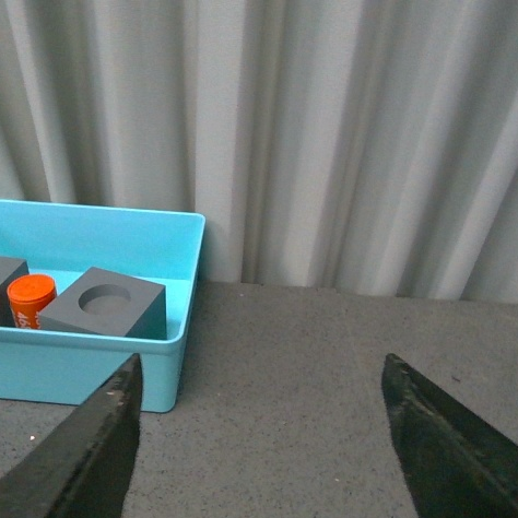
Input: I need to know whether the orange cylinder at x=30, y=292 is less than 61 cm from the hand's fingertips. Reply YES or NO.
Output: YES
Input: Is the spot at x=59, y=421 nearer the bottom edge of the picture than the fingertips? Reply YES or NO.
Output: YES
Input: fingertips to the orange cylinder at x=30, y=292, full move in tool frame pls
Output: 19.5 cm to the left; 16.5 cm down; 28.1 cm forward
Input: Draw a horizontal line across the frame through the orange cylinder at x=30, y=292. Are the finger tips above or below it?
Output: below
